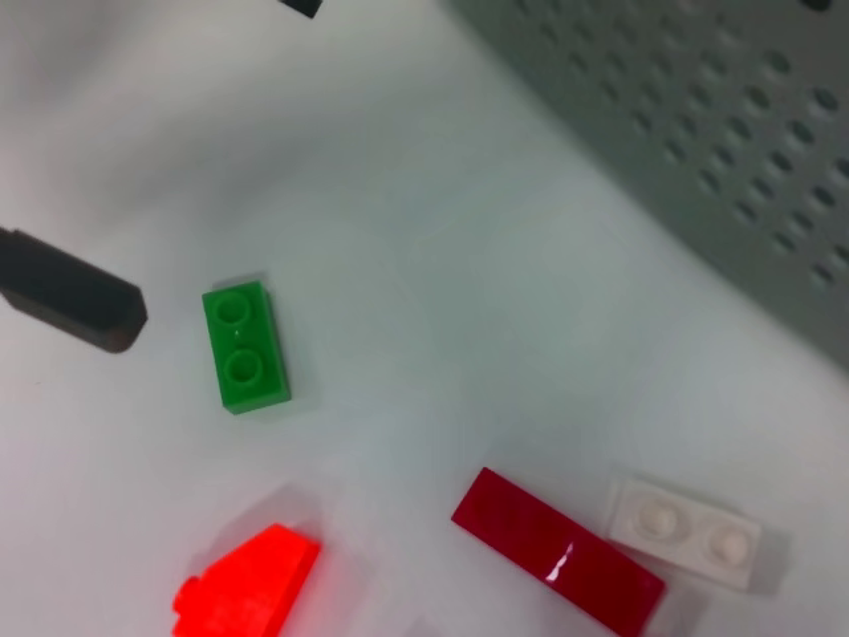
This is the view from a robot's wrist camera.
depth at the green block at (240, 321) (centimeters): 20.4
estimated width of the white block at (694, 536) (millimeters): 15
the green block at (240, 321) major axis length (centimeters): 3.2
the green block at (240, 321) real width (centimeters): 1.6
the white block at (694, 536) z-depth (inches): 7.2
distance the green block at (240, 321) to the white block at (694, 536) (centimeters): 12.0
